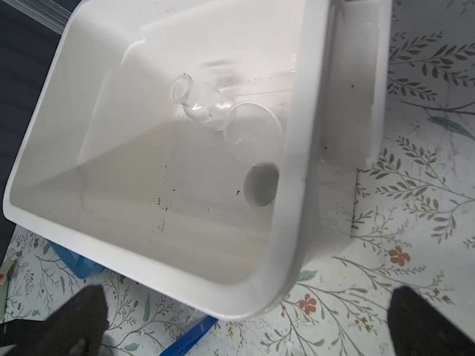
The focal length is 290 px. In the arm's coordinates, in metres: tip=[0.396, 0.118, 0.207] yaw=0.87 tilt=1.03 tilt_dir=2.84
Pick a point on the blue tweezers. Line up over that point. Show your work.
Blue tweezers: pixel (180, 347)
Where the gripper would land: (278, 299)
Gap right in the picture: about -0.201 m
Gap up in the picture: about -0.052 m
Picture right, in the arm's axes = (cos(yaw), sin(yaw)) = (cos(0.87), sin(0.87)) = (0.645, 0.764)
Picture up, in the arm's axes = (-sin(yaw), cos(yaw)) = (-0.764, 0.645)
Move = gap right * picture right + gap up * picture up = -0.201 * (0.645, 0.764) + (-0.052) * (-0.764, 0.645) = (-0.090, -0.187) m
New position = tip + move = (0.396, 0.118) + (-0.090, -0.187) = (0.306, -0.069) m
Length of the move = sqrt((-0.090)^2 + (-0.187)^2) = 0.208 m
Lined up before the move (within 0.02 m)? 0.208 >= 0.02, so no
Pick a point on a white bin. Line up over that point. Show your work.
White bin: pixel (125, 181)
Where the gripper would land: (278, 299)
Gap right in the picture: about -0.274 m
Gap up in the picture: about 0.121 m
Picture right, in the arm's axes = (cos(yaw), sin(yaw)) = (cos(0.87), sin(0.87)) = (0.645, 0.764)
Picture up, in the arm's axes = (-sin(yaw), cos(yaw)) = (-0.764, 0.645)
Move = gap right * picture right + gap up * picture up = -0.274 * (0.645, 0.764) + 0.121 * (-0.764, 0.645) = (-0.269, -0.131) m
New position = tip + move = (0.396, 0.118) + (-0.269, -0.131) = (0.127, -0.013) m
Length of the move = sqrt((-0.269)^2 + (-0.131)^2) = 0.299 m
Lined up before the move (within 0.02 m)? 0.299 >= 0.02, so no
